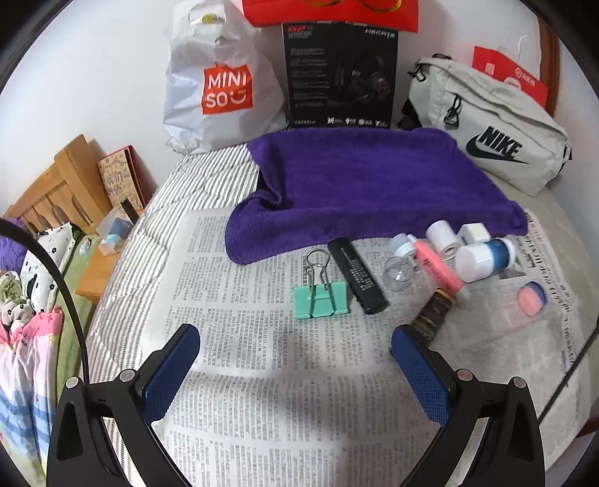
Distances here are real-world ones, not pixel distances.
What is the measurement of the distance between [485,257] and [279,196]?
0.222m

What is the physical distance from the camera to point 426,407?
6.5 cm

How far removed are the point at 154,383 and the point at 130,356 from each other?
0.509 ft

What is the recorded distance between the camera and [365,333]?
0.167 meters

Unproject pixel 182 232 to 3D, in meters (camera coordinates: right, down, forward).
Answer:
(-0.136, -0.033, 0.250)

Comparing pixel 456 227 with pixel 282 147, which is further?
pixel 282 147

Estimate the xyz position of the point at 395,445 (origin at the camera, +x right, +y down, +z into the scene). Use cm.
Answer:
(6.7, 12.5, 10.7)

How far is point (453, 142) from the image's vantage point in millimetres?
295

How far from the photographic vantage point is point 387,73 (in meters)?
0.299

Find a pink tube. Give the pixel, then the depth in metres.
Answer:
(440, 268), 0.181 metres

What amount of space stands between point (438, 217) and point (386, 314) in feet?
0.384

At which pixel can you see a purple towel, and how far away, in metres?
(374, 184), 0.276 metres

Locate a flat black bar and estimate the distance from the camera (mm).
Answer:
[358, 275], 188 mm

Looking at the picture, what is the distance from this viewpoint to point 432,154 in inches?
12.57

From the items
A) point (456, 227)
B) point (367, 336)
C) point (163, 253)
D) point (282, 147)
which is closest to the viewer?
point (367, 336)

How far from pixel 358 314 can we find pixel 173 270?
0.617ft

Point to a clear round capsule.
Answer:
(399, 275)

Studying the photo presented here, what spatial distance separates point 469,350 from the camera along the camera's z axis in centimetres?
14.1

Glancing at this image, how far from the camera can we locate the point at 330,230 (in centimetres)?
21.3

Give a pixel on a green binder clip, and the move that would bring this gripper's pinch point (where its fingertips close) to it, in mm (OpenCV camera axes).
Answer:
(321,298), offset (20, -6, 44)

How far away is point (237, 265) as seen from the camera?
218 millimetres

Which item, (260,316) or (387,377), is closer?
(387,377)
